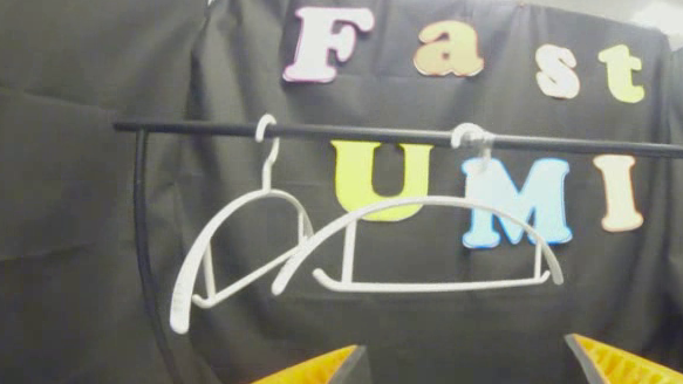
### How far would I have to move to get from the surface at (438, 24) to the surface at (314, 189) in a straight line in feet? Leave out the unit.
2.8

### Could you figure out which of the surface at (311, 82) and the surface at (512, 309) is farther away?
surface at (311, 82)

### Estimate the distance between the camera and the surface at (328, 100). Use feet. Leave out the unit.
4.2

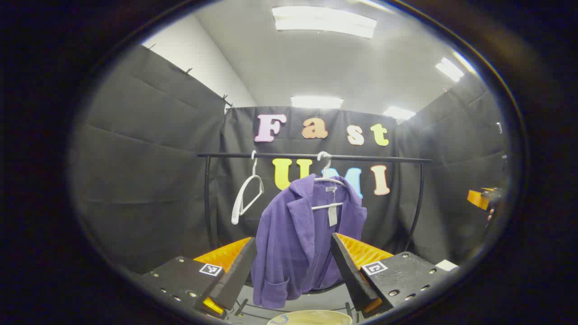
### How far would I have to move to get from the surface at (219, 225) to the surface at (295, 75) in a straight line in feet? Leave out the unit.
11.3

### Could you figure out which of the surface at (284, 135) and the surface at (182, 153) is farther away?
surface at (284, 135)

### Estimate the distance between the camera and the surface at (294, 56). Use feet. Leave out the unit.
6.7

